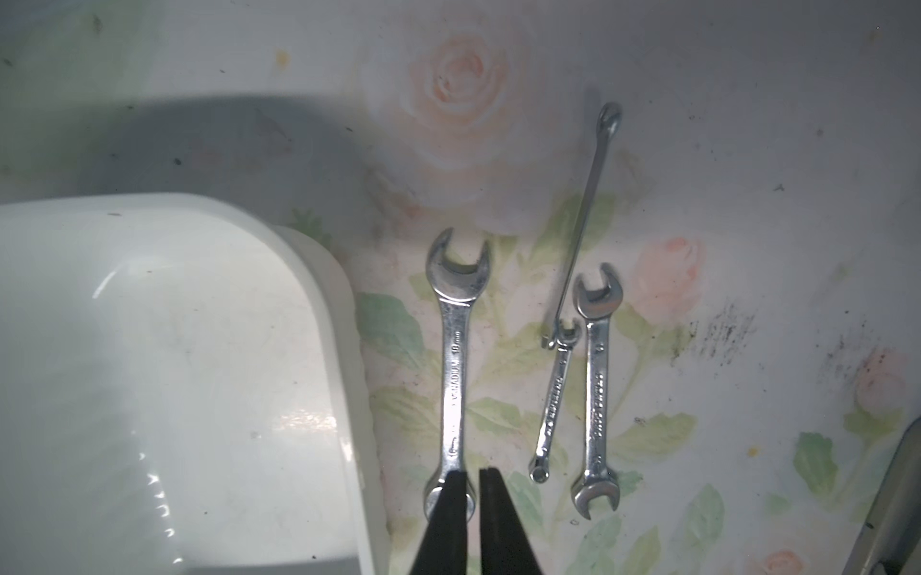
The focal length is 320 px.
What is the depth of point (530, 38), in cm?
16.2
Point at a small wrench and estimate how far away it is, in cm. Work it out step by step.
Position in the image: (567, 338)
Edges: (535, 482), (570, 329)
Size in the image = sqrt((570 - 535)^2 + (482 - 329)^2) = 157 px
Actual size ≈ 9.7 cm
Depth = focal length * actual size / size in the image = 320 * 9.7 / 157 = 19.8 cm
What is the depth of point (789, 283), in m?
0.193
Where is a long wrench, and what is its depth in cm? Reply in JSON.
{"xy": [609, 118], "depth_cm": 17.1}
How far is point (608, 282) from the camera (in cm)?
18.8
